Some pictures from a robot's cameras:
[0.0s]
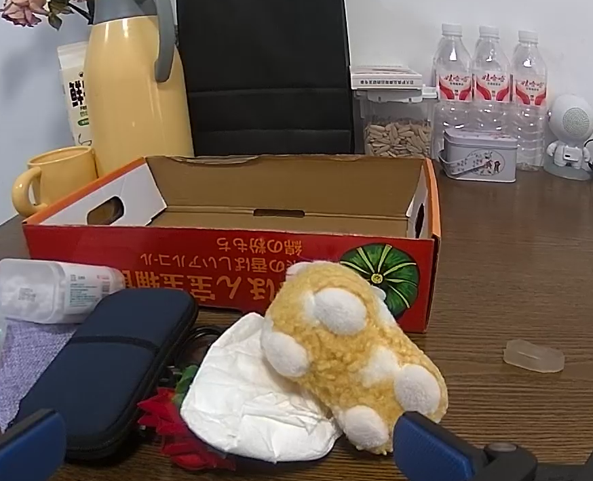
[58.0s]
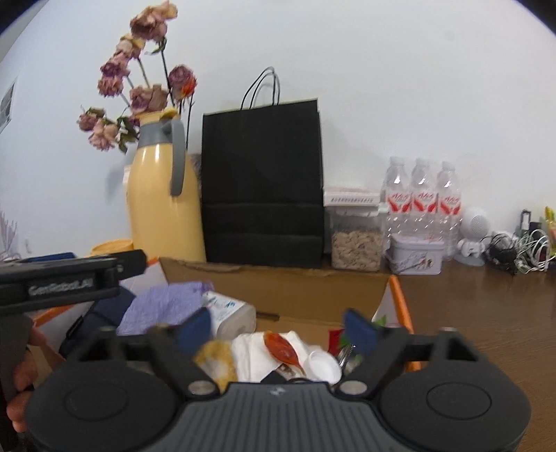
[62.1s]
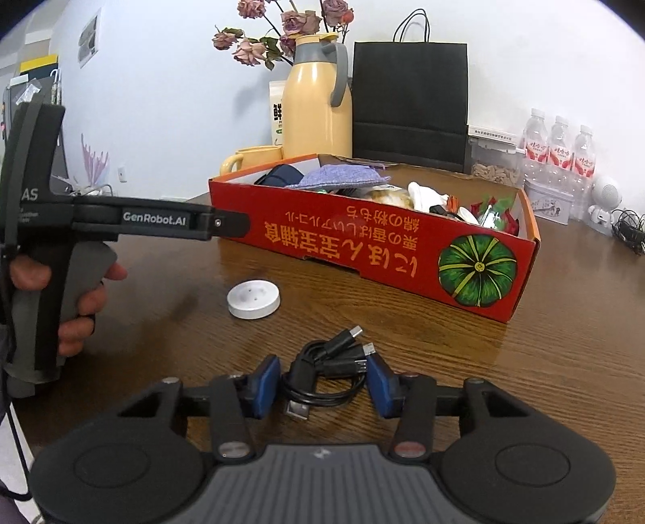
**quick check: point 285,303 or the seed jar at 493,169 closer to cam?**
point 285,303

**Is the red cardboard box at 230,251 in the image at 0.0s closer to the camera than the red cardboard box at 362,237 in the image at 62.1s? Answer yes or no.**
No

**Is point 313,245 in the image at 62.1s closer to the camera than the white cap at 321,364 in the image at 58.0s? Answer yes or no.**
No

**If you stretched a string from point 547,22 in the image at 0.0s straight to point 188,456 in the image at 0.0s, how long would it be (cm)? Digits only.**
83.4

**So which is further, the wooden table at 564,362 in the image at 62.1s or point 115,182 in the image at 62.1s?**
point 115,182 in the image at 62.1s

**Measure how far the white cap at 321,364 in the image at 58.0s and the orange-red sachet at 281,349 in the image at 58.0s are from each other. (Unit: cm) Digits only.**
3.3

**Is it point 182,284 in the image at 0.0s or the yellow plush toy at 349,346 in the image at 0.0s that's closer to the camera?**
yellow plush toy at 349,346 in the image at 0.0s

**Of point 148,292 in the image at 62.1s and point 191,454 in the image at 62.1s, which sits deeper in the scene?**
point 148,292 in the image at 62.1s

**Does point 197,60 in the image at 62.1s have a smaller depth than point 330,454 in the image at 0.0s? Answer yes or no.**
No

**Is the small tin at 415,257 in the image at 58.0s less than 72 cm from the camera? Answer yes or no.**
Yes

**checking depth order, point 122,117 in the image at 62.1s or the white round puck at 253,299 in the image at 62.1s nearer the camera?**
white round puck at 253,299 in the image at 62.1s

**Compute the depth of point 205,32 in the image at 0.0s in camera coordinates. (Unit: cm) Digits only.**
71.4

